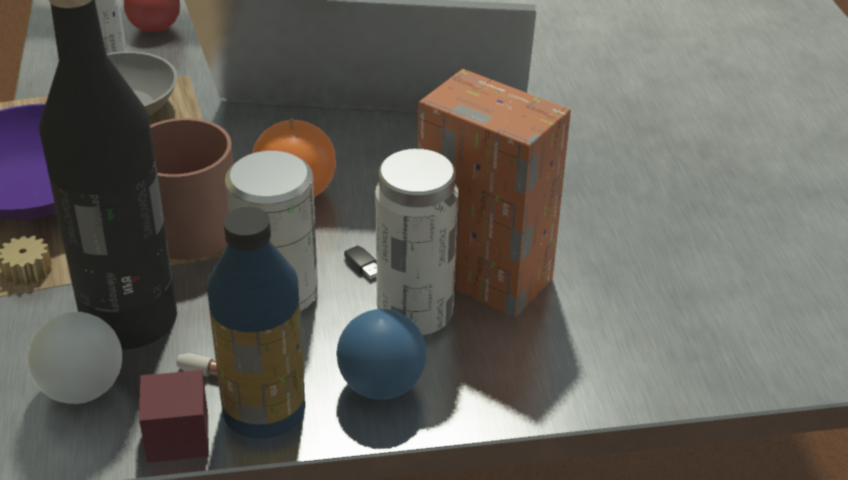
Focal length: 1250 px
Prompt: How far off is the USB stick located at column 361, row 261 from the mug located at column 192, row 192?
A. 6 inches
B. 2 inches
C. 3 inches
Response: A. 6 inches

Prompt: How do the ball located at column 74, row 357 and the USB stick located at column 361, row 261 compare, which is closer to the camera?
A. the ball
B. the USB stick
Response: A. the ball

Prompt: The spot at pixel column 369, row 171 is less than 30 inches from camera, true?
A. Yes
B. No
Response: B. No

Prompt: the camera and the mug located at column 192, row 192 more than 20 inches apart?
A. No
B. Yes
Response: B. Yes

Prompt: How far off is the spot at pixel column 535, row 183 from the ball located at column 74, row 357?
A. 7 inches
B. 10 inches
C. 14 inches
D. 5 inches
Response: C. 14 inches

